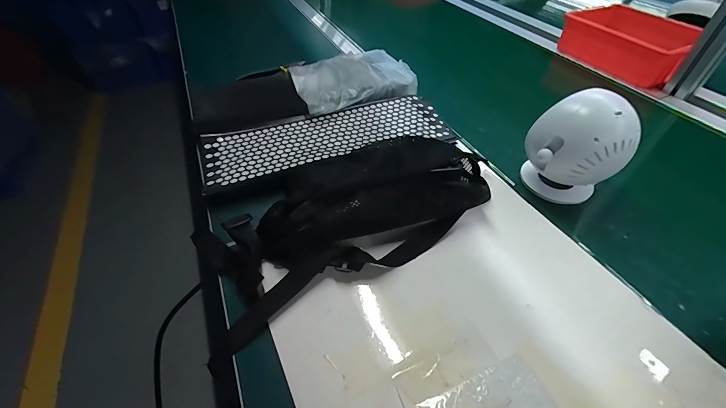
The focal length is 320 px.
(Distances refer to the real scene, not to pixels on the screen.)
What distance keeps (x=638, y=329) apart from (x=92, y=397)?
1.598 meters

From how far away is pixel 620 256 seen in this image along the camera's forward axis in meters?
1.036

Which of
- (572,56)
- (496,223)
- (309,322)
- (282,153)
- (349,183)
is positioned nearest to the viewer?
(309,322)

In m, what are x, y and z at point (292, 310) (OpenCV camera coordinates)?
(-0.071, 0.108, 0.328)

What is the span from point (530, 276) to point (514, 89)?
128.4cm

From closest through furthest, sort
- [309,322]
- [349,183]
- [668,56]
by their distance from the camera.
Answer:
[309,322] → [349,183] → [668,56]

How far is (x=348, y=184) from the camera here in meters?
0.361

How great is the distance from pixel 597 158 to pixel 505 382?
0.875ft

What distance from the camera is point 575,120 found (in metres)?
0.363

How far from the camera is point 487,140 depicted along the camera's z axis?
1.525 metres

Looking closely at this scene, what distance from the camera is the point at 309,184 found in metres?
0.390

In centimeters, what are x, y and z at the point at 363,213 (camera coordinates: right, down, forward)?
(0.1, 1.1, 37.8)

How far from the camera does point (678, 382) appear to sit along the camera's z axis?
0.286m

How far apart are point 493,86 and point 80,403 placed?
1999 mm

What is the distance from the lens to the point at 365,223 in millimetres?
382

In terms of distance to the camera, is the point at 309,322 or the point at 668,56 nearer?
the point at 309,322

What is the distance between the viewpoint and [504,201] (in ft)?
1.400

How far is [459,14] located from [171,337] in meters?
1.401

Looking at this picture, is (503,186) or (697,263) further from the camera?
(697,263)

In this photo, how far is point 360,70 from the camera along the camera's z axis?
0.579 metres

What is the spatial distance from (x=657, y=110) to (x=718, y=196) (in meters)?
0.445

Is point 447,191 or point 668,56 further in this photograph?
point 668,56

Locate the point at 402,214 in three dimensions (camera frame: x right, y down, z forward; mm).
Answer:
(46, 13, 385)
